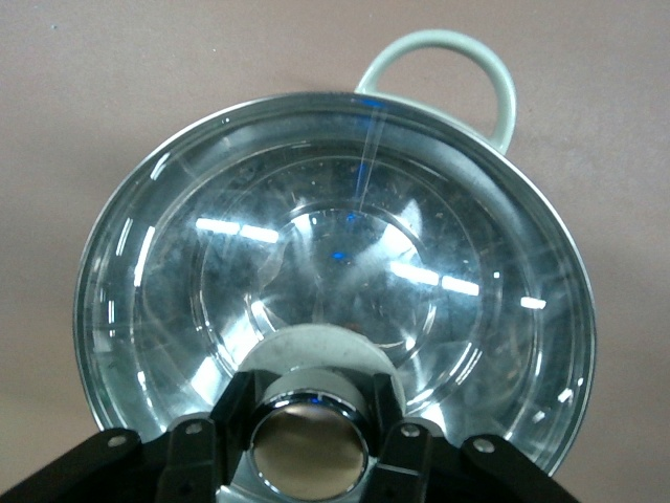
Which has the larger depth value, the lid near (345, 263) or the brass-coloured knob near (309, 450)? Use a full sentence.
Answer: Comparing how far the lid near (345, 263) and the brass-coloured knob near (309, 450) are from the camera, the farther is the lid.
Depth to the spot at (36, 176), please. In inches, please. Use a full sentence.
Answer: The camera sees the spot at (36, 176) at a depth of 12 in.
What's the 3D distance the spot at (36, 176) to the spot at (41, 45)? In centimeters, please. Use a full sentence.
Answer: Measured point to point, the spot at (36, 176) and the spot at (41, 45) are 10 cm apart.
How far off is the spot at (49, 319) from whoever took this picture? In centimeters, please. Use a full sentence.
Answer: The estimated depth of the spot at (49, 319) from the camera is 35 cm.
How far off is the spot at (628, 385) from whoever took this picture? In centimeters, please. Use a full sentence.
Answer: Seen from the camera, the spot at (628, 385) lies at a depth of 32 cm.
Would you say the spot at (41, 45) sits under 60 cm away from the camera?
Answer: yes
